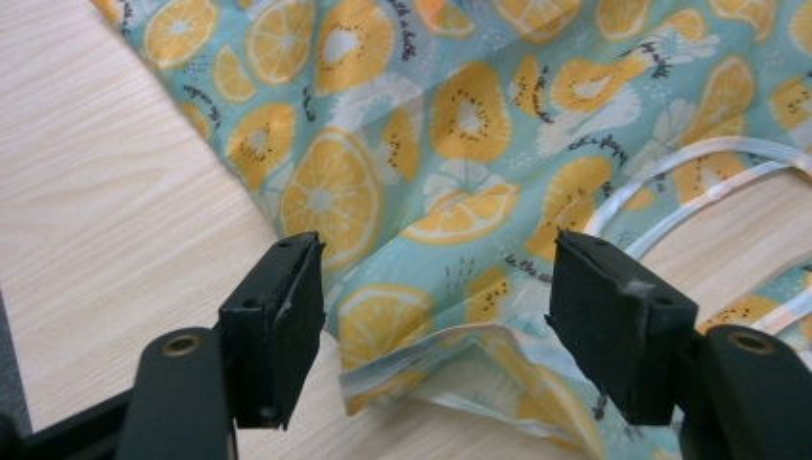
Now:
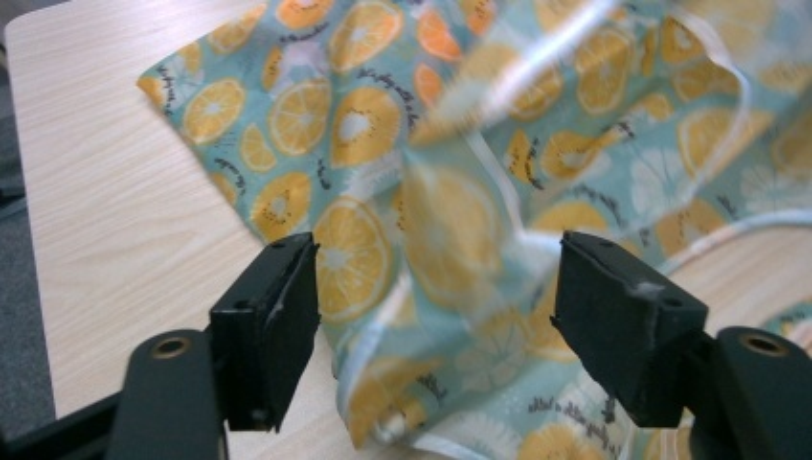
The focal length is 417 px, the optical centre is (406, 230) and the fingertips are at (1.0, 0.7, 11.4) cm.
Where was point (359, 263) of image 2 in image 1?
[346, 204]
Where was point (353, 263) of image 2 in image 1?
[339, 204]
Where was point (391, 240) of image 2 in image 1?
[382, 178]
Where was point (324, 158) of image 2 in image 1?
[309, 86]
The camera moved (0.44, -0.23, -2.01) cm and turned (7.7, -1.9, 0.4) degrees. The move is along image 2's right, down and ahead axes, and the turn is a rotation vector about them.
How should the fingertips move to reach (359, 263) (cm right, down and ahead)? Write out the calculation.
Same point in image 1: (346, 204)
Lens distortion: small
Corrected for the turn = (346, 204) rotated by (-7.7, 1.9, -0.4) degrees = (360, 260)
Parallax in y = 260 − 263 = -3 px, too small to triangulate
Depth by eye ≈ 19.5 cm
Right of the camera = (x − centre x) × depth ÷ focal length = (359 − 406) × 19.5 ÷ 417 = -2.2 cm
Down from the camera = (y − centre y) × depth ÷ focal length = (263 − 230) × 19.5 ÷ 417 = 1.5 cm
From the fingertips = (right, down, depth) − fingertips = (-2.2, 1.5, 19.5) − (1.0, 0.7, 11.4) = (-3.2, 0.8, 8.1) cm
Would the fingertips close on that exact spot? no
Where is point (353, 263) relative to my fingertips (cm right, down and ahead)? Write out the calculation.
Same point in image 1: (339, 204)
Lens distortion: small
Corrected for the turn = (339, 204) rotated by (-7.7, 1.9, -0.4) degrees = (353, 261)
Parallax in y = 261 − 263 = -2 px, too small to triangulate
Depth by eye ≈ 19.4 cm
Right of the camera = (x − centre x) × depth ÷ focal length = (353 − 406) × 19.4 ÷ 417 = -2.5 cm
Down from the camera = (y − centre y) × depth ÷ focal length = (263 − 230) × 19.4 ÷ 417 = 1.5 cm
From the fingertips = (right, down, depth) − fingertips = (-2.5, 1.5, 19.4) − (1.0, 0.7, 11.4) = (-3.5, 0.8, 8.0) cm
Would the fingertips close on that exact spot? no
